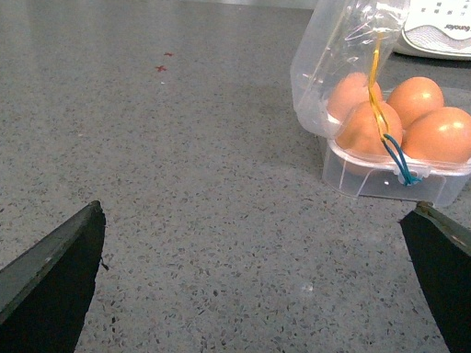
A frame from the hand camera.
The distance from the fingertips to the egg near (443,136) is 19.0 centimeters.
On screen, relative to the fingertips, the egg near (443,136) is higher.
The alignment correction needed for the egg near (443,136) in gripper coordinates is 13.5 centimeters to the right and 4.7 centimeters down.
